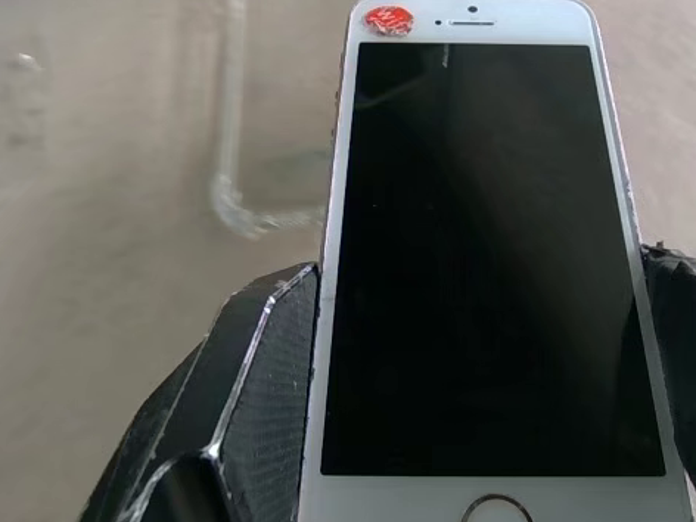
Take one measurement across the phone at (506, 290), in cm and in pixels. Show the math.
Actual size ≈ 5.3 cm
Edge pixels: (320, 290), (646, 290)
Size in pixels = 646 - 320 = 326 px
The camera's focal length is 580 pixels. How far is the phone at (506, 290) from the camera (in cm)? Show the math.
Depth = focal length · actual size / size in pixels = 580 · 5.3 / 326 = 9.4 cm
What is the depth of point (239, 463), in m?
0.061
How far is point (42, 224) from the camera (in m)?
0.152
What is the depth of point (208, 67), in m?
0.176
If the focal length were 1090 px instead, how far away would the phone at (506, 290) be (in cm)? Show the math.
Depth = focal length · actual size / size in pixels = 1090 · 5.3 / 326 = 17.7 cm
